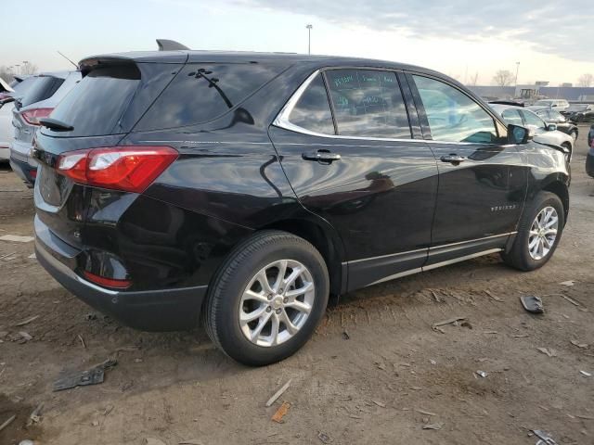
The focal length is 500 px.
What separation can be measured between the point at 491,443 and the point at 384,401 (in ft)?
1.85

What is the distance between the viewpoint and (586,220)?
7043 millimetres

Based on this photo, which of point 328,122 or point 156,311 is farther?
point 328,122

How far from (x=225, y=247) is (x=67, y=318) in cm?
168

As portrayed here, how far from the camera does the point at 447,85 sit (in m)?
3.92

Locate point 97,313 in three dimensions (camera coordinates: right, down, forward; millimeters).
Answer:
(-1484, 682, 3697)

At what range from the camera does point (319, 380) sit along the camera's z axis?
9.55 feet

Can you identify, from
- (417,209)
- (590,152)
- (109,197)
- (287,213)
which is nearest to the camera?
(109,197)

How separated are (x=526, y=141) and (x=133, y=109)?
3391 mm

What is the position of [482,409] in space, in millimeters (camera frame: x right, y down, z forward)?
(996, 1006, 2668)

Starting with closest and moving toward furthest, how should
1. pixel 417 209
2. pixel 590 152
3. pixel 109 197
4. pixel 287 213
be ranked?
1. pixel 109 197
2. pixel 287 213
3. pixel 417 209
4. pixel 590 152

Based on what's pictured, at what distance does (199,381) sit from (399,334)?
144cm

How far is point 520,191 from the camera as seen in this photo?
14.3 ft

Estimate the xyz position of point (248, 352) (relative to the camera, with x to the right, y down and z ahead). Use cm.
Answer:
(-28, 76, 289)

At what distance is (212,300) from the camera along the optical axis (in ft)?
9.00

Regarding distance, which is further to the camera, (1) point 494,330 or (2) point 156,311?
(1) point 494,330

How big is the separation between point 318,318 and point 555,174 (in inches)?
118

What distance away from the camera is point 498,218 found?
4238 mm

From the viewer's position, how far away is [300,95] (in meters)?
3.06

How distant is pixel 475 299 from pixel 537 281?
0.87 metres

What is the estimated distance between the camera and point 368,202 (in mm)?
3236

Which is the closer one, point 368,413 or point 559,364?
point 368,413

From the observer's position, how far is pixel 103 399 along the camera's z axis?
2.70 m
